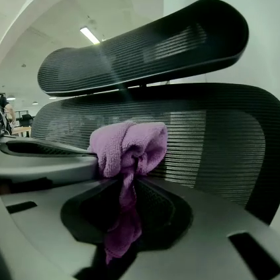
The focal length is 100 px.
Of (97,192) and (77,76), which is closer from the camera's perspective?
(97,192)

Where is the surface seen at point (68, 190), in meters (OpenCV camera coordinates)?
(-0.051, 0.039, 0.059)

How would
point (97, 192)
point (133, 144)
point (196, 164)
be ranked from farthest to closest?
1. point (196, 164)
2. point (133, 144)
3. point (97, 192)

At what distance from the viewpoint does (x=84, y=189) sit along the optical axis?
0.214 ft

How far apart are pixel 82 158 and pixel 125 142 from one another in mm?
48

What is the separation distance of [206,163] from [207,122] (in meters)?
0.059

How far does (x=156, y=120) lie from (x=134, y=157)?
0.246ft

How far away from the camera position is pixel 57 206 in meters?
0.041

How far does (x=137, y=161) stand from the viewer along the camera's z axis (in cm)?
10.2

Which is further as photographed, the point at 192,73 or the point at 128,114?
the point at 128,114

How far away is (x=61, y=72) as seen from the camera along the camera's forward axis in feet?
0.476

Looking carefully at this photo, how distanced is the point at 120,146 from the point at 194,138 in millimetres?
105

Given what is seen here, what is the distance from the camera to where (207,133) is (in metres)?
0.132

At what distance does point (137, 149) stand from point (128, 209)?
2.83 inches

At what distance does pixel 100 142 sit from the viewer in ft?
0.317

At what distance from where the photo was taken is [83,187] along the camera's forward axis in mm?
68

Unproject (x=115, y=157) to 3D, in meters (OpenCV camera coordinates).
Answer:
(-0.023, 0.017, 0.092)

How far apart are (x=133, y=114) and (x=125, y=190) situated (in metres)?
0.112

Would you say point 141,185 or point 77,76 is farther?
point 77,76

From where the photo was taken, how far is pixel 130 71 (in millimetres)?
126

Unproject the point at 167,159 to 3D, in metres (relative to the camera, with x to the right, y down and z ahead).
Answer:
(0.039, 0.029, 0.142)

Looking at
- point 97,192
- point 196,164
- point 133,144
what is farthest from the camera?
point 196,164

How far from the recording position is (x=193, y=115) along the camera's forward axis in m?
0.138
